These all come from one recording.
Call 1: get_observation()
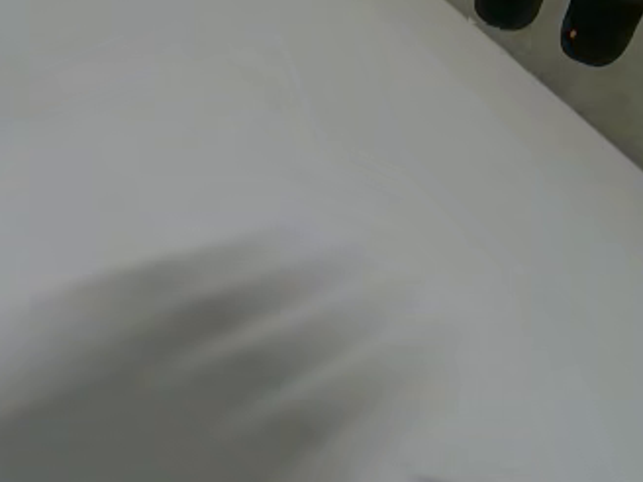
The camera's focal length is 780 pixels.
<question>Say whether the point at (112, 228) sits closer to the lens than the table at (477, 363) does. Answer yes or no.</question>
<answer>Yes.</answer>
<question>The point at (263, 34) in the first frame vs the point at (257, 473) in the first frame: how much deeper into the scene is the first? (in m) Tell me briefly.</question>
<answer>Roughly 0.224 m farther from the camera.</answer>
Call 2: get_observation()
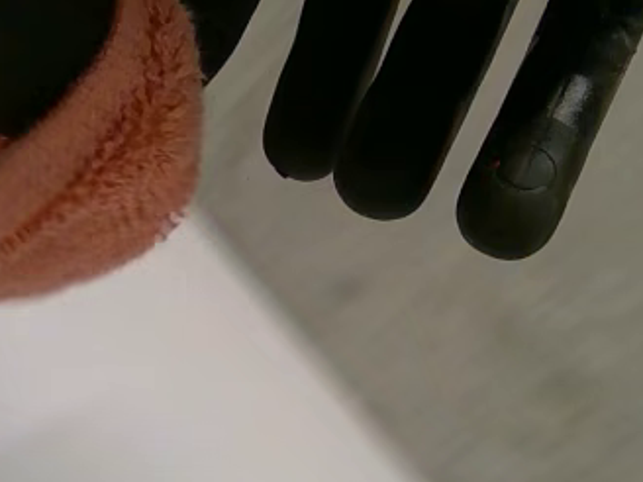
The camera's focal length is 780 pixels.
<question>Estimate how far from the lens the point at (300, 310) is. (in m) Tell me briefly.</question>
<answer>I'd say 0.730 m.</answer>
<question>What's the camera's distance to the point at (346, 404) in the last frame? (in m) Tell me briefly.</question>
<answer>The depth is 0.656 m.</answer>
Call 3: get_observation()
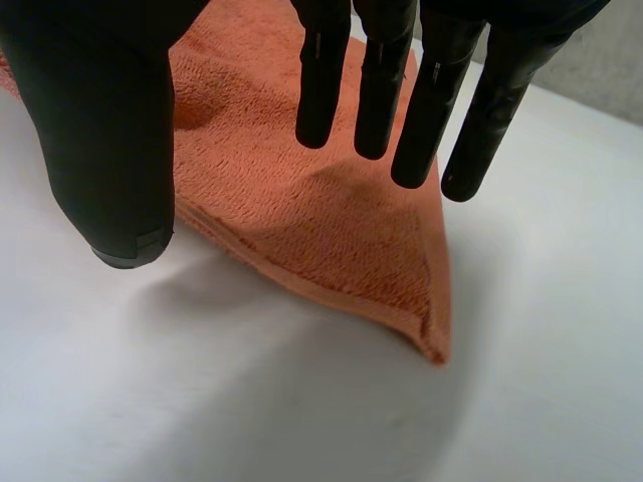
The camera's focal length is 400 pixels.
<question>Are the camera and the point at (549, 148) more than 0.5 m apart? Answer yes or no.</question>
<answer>No.</answer>
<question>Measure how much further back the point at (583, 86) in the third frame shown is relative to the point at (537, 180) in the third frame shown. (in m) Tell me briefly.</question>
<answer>I'd say 0.236 m.</answer>
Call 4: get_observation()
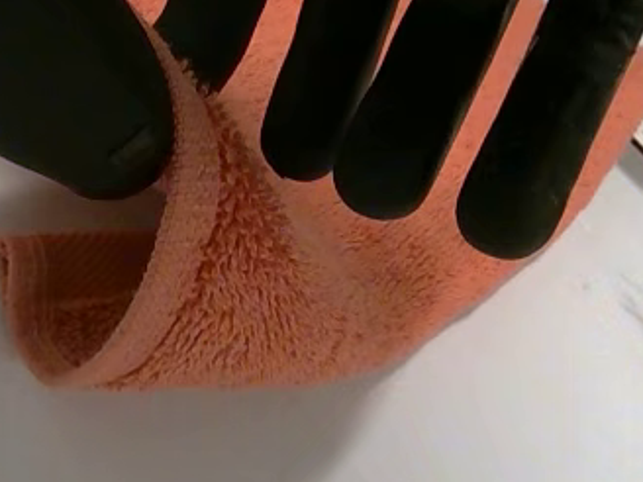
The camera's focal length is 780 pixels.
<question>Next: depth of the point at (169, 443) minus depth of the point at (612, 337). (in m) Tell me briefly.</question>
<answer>That's about -0.120 m.</answer>
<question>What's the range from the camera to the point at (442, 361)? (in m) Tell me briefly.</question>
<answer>It's roughly 0.208 m from the lens.</answer>
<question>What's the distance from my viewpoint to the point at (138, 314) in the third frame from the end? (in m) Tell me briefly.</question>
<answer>I'd say 0.514 m.</answer>
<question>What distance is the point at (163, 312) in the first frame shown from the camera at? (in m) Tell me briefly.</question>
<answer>Looks like 0.252 m.</answer>
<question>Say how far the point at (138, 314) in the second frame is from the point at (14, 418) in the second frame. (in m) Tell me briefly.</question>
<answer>About 0.149 m.</answer>
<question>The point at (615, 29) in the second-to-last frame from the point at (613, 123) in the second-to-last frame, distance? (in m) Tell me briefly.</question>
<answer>0.111 m</answer>
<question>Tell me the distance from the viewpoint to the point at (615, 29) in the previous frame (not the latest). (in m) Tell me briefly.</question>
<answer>It's roughly 0.462 m from the lens.</answer>
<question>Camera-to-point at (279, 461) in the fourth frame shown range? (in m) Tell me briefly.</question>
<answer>Estimated at 0.159 m.</answer>
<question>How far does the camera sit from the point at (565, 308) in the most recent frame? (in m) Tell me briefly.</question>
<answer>0.262 m or so.</answer>
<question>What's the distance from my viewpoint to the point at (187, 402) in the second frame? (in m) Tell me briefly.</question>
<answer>Depth: 0.489 m.</answer>
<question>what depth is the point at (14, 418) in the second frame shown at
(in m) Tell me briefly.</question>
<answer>It's 0.373 m away.</answer>
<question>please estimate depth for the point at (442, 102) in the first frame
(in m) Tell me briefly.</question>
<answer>Roughly 0.530 m.</answer>
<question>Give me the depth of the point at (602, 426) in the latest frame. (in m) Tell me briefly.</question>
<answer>0.231 m or so.</answer>
